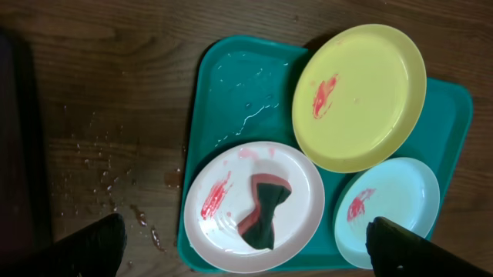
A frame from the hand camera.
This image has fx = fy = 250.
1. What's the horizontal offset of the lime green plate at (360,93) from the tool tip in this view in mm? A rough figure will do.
right 148 mm
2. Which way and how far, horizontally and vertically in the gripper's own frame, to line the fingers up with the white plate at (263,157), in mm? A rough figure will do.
right 20 mm, then down 91 mm
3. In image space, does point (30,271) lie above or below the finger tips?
below
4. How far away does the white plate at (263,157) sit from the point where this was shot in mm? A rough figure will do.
324 mm
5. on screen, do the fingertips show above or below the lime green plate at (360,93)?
below
